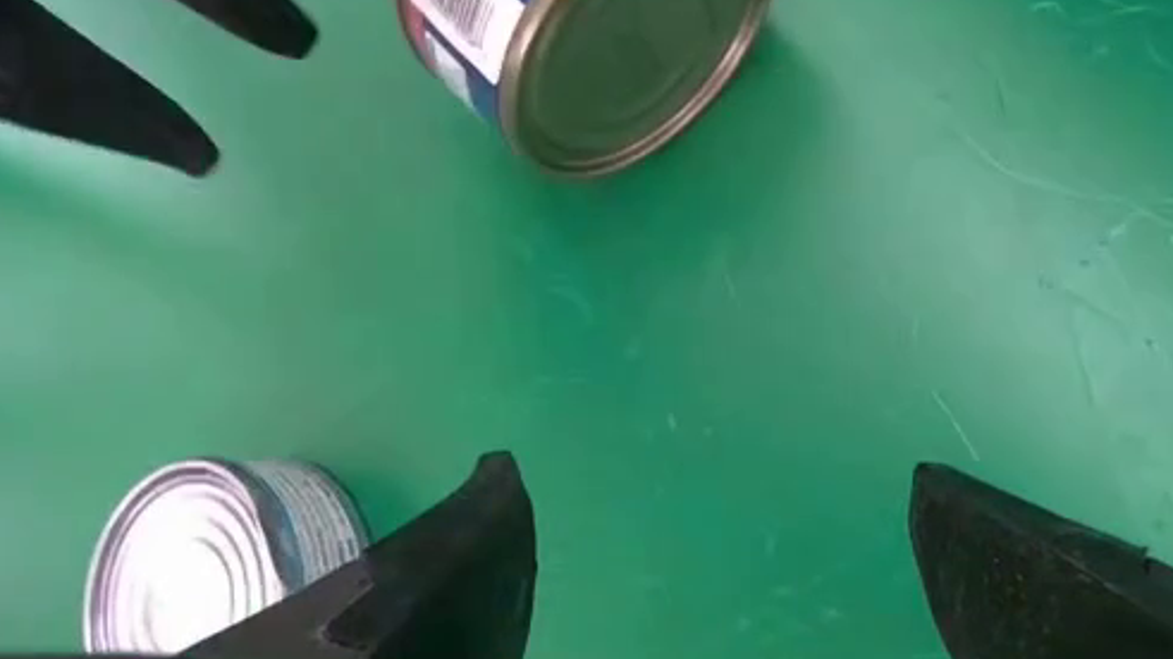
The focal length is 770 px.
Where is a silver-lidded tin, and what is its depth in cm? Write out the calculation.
Pixel: (228, 533)
Edges: (84, 602), (330, 480)
Size in pixels = √((330 − 84)² + (602 − 480)²) = 275 px
Real size ≈ 8.1 cm
Depth = focal length × real size / size in pixels = 770 × 8.1 / 275 = 22.7 cm
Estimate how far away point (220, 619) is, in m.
0.215
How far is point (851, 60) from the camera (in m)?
0.204
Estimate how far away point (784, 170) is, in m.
0.206
